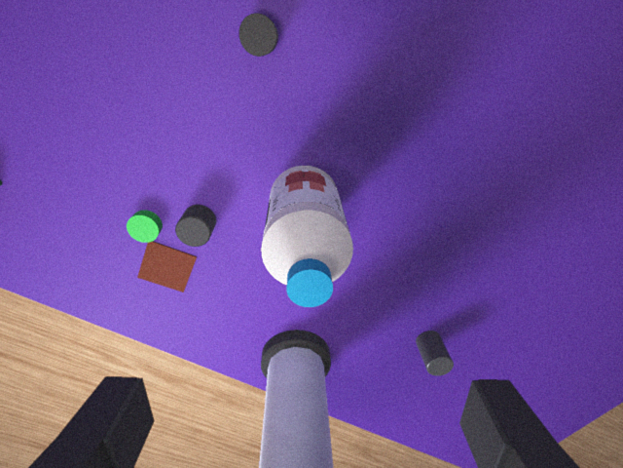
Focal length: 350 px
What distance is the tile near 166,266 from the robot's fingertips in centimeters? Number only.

32.9

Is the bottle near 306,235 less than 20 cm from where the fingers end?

Yes.

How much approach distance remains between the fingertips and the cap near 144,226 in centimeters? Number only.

25.0

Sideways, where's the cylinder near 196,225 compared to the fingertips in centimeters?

left 10.8

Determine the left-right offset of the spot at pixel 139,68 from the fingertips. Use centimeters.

left 14.3

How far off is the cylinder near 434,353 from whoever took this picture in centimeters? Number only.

41.9

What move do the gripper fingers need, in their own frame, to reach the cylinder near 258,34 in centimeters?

left 3.8 / up 10.4 / forward 23.0

